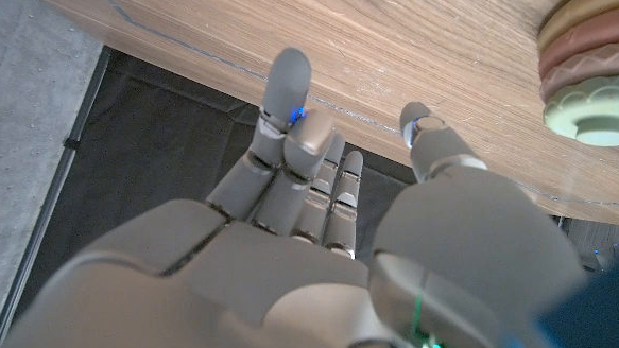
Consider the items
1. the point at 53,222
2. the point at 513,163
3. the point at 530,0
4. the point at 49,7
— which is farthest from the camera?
the point at 53,222

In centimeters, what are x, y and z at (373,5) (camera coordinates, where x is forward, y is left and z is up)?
(22.1, -6.0, 14.5)

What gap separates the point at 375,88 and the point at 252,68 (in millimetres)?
242

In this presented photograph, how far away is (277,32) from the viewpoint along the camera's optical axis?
0.320 metres

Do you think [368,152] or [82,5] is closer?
[82,5]

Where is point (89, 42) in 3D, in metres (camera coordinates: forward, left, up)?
(0.672, 0.578, 0.319)

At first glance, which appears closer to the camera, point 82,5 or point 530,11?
point 530,11

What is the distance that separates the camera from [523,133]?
0.328 m

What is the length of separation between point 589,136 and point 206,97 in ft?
2.502

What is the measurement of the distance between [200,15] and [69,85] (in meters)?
0.556

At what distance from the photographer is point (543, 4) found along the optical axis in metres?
0.162

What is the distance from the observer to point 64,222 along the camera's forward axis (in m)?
0.689

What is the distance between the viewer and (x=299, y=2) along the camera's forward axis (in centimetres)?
25.4

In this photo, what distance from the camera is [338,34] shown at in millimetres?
278

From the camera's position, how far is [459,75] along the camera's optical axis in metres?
0.266

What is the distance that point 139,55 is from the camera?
0.648m

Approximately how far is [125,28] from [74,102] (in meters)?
0.338

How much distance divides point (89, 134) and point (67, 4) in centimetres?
32.2

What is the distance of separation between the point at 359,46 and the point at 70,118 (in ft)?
2.673

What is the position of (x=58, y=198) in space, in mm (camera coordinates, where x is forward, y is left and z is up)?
(691, 683, -64)

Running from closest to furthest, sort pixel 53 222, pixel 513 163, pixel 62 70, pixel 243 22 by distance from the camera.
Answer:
pixel 243 22 < pixel 513 163 < pixel 62 70 < pixel 53 222

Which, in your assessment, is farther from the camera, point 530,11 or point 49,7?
point 49,7

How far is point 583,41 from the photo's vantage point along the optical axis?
0.141 m
